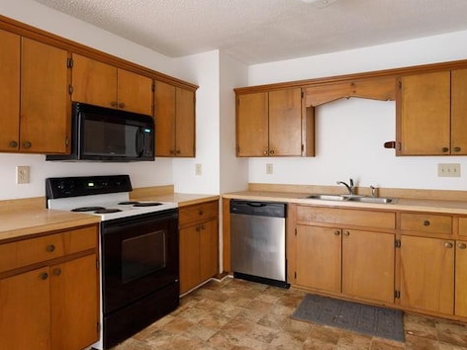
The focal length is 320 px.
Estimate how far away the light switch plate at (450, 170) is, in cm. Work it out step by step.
Edges: (437, 170), (460, 170)
True span ≈ 21.2 cm
Apparent span = 460 - 437 = 23 px
Depth = focal length × true span / apparent span = 320 × 21.2 / 23 = 295.0 cm
